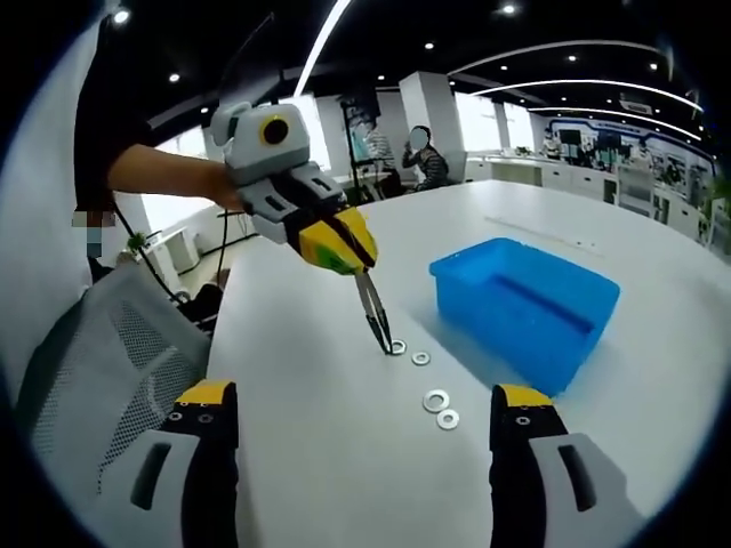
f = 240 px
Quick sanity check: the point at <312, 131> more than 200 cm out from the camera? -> yep
